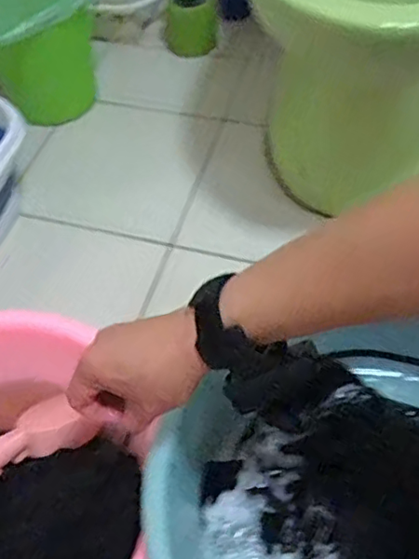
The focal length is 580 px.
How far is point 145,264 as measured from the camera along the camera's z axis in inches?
36.11

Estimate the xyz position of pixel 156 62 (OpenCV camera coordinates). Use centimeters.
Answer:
(-11.0, -45.3, 120.2)

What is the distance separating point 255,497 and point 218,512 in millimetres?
44

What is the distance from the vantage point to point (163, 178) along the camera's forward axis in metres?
0.989

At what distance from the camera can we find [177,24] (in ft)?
3.707

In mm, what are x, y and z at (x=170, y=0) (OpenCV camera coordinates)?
(-74, -531, 1091)

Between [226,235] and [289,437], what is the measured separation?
314 millimetres

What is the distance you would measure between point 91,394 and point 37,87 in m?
0.752

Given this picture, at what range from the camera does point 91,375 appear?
0.431m

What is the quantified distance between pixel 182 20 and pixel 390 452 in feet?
2.848

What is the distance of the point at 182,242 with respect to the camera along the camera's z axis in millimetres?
884

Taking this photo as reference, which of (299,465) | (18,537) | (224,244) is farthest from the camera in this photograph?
(224,244)

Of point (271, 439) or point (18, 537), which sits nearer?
point (18, 537)

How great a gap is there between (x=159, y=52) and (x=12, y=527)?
3.073ft

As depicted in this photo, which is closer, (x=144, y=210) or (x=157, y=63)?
(x=144, y=210)

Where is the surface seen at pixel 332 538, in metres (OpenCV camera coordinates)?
(0.127, 0.267, 0.615)

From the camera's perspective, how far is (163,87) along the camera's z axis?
4.058 ft

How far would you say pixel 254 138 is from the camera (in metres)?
1.027

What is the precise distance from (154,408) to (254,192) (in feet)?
2.118

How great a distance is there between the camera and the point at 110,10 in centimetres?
111.7

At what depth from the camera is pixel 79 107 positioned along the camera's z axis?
1063 mm

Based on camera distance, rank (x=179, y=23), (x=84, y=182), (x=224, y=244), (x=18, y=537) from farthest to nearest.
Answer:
(x=179, y=23) > (x=84, y=182) > (x=224, y=244) > (x=18, y=537)

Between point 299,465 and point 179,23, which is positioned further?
point 179,23
